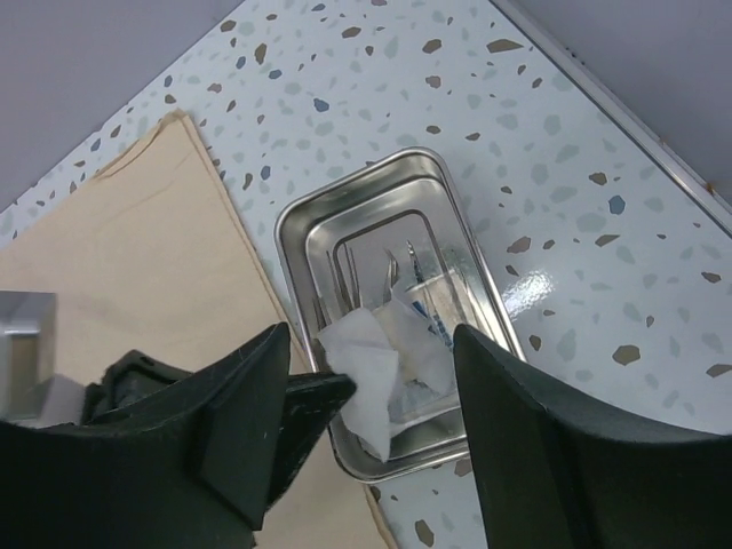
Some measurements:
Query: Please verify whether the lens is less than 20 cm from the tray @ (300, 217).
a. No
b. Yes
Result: a
